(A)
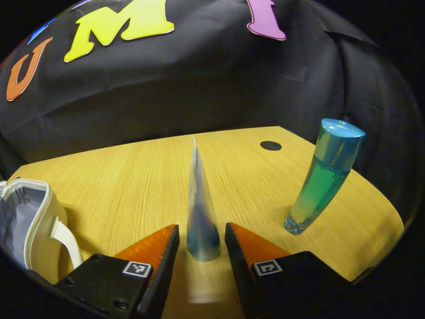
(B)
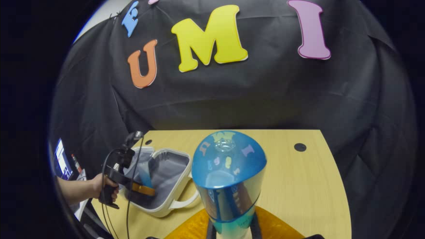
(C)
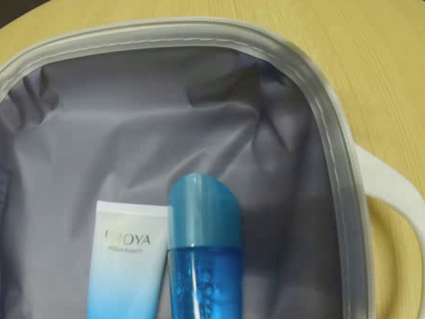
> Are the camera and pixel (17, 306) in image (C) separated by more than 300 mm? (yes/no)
No.
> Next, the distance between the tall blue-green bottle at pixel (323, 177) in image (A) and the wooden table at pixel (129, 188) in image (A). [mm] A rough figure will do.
258 mm.
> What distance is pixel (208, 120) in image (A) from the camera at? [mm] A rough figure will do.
410 mm.
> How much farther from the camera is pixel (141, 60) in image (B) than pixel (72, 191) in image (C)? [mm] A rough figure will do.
711 mm.
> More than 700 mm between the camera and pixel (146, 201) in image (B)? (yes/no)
No.
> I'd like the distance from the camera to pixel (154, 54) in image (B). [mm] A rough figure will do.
825 mm.
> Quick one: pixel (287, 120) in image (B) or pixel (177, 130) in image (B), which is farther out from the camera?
Pixel (177, 130) in image (B).
